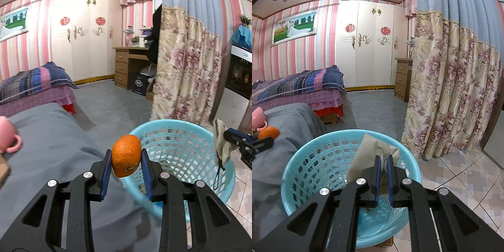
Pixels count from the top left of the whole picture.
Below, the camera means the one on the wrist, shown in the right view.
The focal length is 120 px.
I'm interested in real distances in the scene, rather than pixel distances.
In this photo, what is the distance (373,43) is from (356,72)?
29.53 inches

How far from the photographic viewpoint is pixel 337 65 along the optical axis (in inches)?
82.29

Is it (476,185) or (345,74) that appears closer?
(476,185)

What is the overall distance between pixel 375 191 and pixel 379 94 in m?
2.28

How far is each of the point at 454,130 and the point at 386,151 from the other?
2.542 ft

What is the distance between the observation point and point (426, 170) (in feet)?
2.52

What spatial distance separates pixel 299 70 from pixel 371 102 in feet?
7.16

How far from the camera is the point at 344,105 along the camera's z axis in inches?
70.29

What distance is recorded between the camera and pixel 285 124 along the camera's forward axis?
30.8cm

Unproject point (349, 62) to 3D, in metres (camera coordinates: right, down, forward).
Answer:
(-0.596, -1.294, 2.139)

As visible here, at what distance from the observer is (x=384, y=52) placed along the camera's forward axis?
224.8 cm

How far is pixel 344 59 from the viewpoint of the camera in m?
2.07

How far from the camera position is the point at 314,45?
2129mm

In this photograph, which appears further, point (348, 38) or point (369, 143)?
point (348, 38)

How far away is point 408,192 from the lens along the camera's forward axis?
0.07 meters

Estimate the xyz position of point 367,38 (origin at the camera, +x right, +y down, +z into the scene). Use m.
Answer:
(-0.242, -1.816, 1.976)

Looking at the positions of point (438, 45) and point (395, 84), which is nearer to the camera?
point (438, 45)

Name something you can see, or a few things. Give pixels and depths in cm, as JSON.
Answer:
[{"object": "paper", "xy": [366, 155], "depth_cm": 12.6}]
